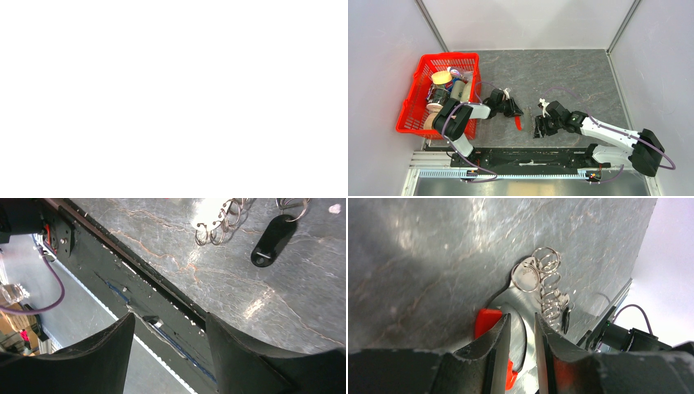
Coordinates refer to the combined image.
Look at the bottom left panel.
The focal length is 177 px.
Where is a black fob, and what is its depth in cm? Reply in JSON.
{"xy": [272, 240], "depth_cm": 15.7}
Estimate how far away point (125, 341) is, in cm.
11.9
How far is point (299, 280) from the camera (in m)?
0.161
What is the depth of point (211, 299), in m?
0.218
